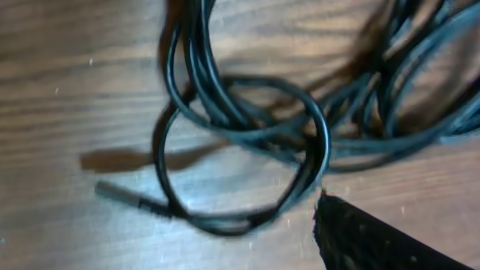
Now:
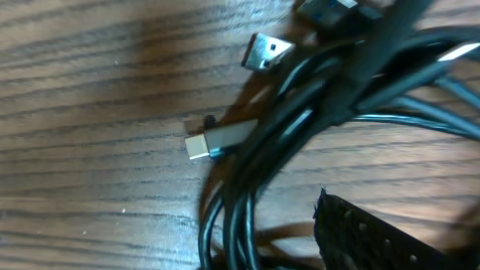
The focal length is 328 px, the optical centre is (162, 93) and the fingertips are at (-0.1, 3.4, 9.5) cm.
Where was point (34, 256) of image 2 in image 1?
[13, 122]
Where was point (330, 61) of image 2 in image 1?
out of view
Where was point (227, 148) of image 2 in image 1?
out of view
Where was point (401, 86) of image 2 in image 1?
out of view
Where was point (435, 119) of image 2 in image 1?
out of view
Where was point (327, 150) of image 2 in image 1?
out of view
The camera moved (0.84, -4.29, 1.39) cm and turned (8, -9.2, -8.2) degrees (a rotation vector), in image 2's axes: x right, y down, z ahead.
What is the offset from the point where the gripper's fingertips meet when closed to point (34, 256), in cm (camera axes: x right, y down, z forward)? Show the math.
Same point in image 1: (13, 122)
Lens distortion: small
With the camera's turn undone = (13, 122) rotated by (-8, 9.2, 8.2) degrees = (65, 149)
Shift in y = 149 - 256 = -107 px
Pixels from centre = 149 - 93 = 56 px
Depth = (focal length * move down - pixels from centre * move ahead) / shift = (328 * (-4.29) - 56 * 1.39) / (-107) = (-1407.12 - 77.84) / (-107) = -1484.96 / (-107) = 13.9 cm
Right of the camera = (x - centre x) * depth / focal length = (34 - 162) * 13.9 / 328 = -5.4 cm
Down from the camera = (y - centre y) * depth / focal length = (256 - 93) * 13.9 / 328 = 6.9 cm
From the fingertips = (right, down, depth) - fingertips = (-5.4, 6.9, 13.9) - (-0.1, 3.4, 9.5) = (-5.3, 3.5, 4.4) cm
Between the fingers? no
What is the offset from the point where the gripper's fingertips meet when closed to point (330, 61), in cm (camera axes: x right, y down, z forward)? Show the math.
Same point in image 1: out of view, so can't triangulate
Depth: about 10.3 cm
Right of the camera = (x - centre x) * depth / focal length = (330 - 162) * 10.3 / 328 = 5.3 cm
Down from the camera = (y - centre y) * depth / focal length = (61 - 93) * 10.3 / 328 = -1.0 cm
From the fingertips = (right, down, depth) - fingertips = (5.3, -1.0, 10.3) - (-0.1, 3.4, 9.5) = (5.4, -4.4, 0.8) cm
Between the fingers? no
